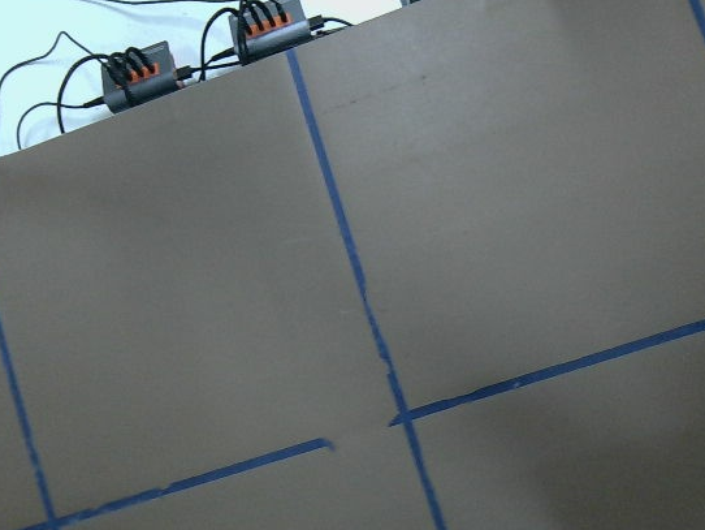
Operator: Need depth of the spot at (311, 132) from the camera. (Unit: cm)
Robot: 63.6 cm
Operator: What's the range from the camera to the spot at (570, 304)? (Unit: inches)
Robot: 23.0 in
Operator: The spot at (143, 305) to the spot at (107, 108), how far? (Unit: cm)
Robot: 28.7 cm
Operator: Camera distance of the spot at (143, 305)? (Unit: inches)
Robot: 25.7 in
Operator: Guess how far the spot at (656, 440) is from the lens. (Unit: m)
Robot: 0.563 m
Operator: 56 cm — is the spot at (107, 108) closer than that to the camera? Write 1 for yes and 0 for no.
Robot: 0
